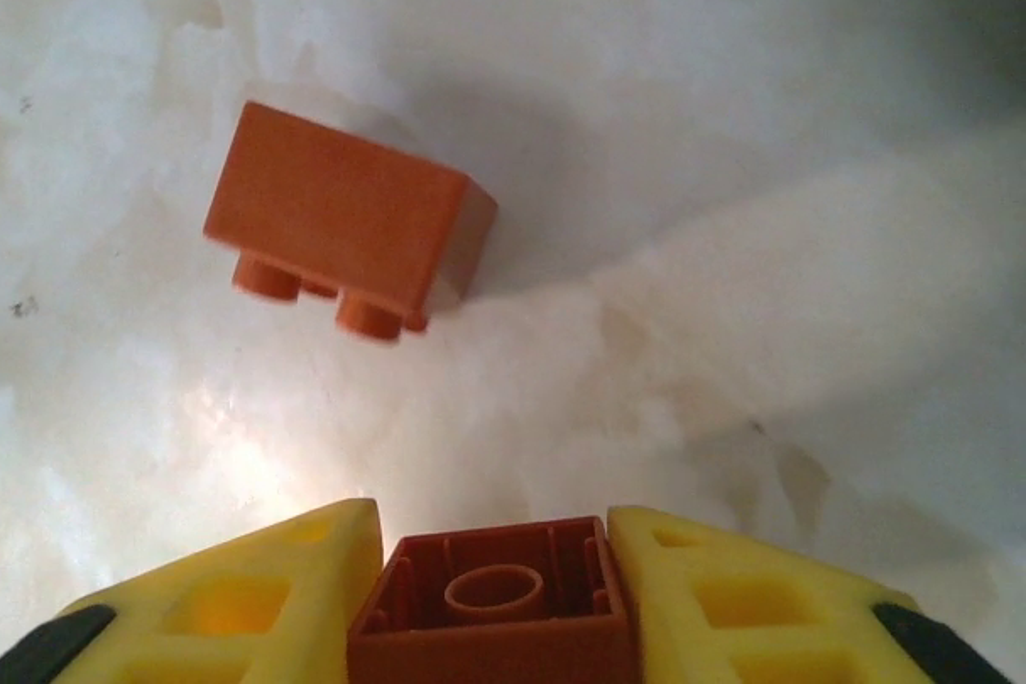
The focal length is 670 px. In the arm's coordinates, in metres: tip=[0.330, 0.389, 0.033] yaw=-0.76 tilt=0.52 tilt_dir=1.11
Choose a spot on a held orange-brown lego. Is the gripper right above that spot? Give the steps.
Held orange-brown lego: at (494, 608)
Going straight down, the gripper lands at: (489, 536)
Offset right in the picture ≈ 0.002 m
Offset up in the picture ≈ -0.004 m
Picture right, in the arm's axes = (cos(yaw), sin(yaw)) = (cos(-0.76), sin(-0.76)) = (0.725, -0.689)
Picture up, in the arm's axes = (-sin(yaw), cos(yaw)) = (0.689, 0.725)
Move = offset right × picture right + offset up × picture up = 0.002 × (0.725, -0.689) + (-0.004) × (0.689, 0.725) = (-0.001, -0.004) m
New position = tip + move = (0.330, 0.389) + (-0.001, -0.004) = (0.329, 0.385) m
Distance to move = √((-0.001)² + (-0.004)²) = 0.004 m
Lined up (within 0.02 m)? 0.004 < 0.02, so yes
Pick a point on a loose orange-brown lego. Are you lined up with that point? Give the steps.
Loose orange-brown lego: at (352, 220)
Going straight down, the gripper lands at: (489, 536)
Offset right in the picture ≈ -0.015 m
Offset up in the picture ≈ 0.044 m
Picture right, in the arm's axes = (cos(yaw), sin(yaw)) = (cos(-0.76), sin(-0.76)) = (0.725, -0.689)
Picture up, in the arm's axes = (-sin(yaw), cos(yaw)) = (0.689, 0.725)
Move = offset right × picture right + offset up × picture up = -0.015 × (0.725, -0.689) + 0.044 × (0.689, 0.725) = (0.019, 0.042) m
New position = tip + move = (0.330, 0.389) + (0.019, 0.042) = (0.349, 0.431) m
Distance to move = √(0.019² + 0.042²) = 0.046 m
Lined up (within 0.02 m)? 0.046 ≥ 0.02, so no
